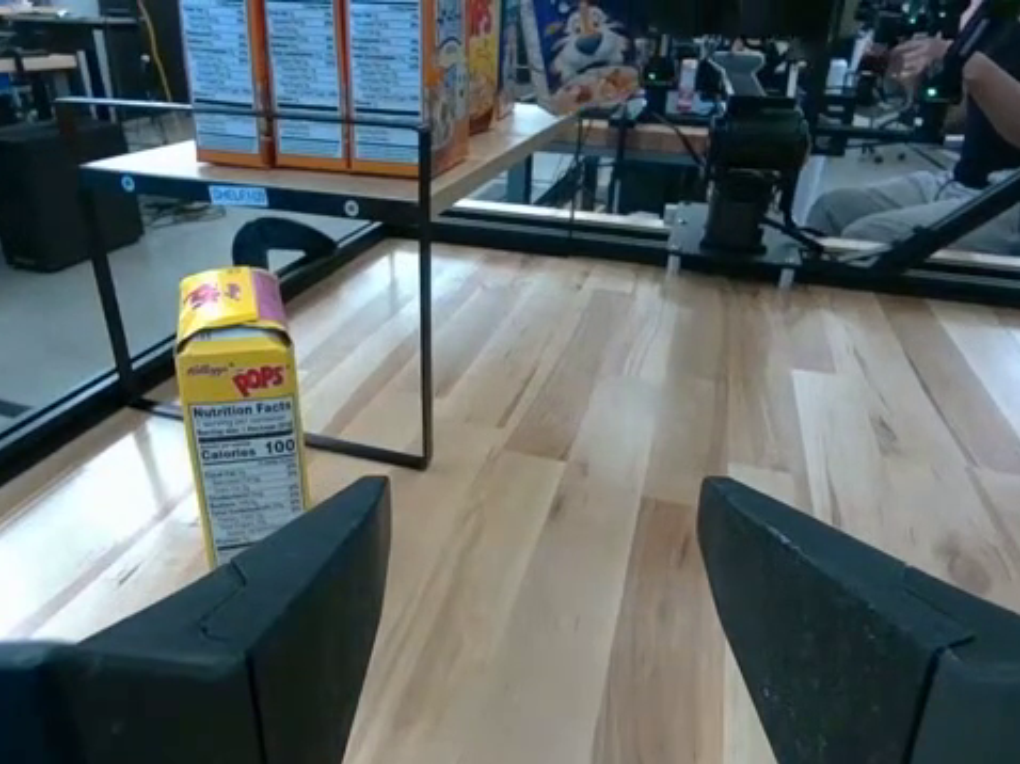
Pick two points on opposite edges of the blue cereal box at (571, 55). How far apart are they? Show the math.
Real size ≈ 8.1 cm
Endpoints: (528, 58), (634, 53)
Size in the image = sqrt((634 - 528)^2 + (58 - 53)^2) = 106 px
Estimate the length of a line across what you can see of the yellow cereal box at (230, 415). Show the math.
Real size ≈ 4.0 cm
Endpoints: (186, 423), (298, 403)
Size in the image = sqrt((298 - 186)^2 + (423 - 403)^2) = 114 px
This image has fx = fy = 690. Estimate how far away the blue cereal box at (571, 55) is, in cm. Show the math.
Distance from the camera = focal length * real size / size in the image = 690 * 8.1 / 106 = 52.7 cm
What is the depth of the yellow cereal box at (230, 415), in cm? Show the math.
Distance from the camera = focal length * real size / size in the image = 690 * 4.0 / 114 = 24.2 cm
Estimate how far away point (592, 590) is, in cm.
30.8
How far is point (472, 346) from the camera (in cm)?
52.9
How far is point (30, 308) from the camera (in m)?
2.764
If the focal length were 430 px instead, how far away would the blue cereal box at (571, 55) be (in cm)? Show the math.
Distance from the camera = focal length * real size / size in the image = 430 * 8.1 / 106 = 32.9 cm
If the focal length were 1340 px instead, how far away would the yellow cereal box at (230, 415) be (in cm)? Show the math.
Distance from the camera = focal length * real size / size in the image = 1340 * 4.0 / 114 = 47.0 cm
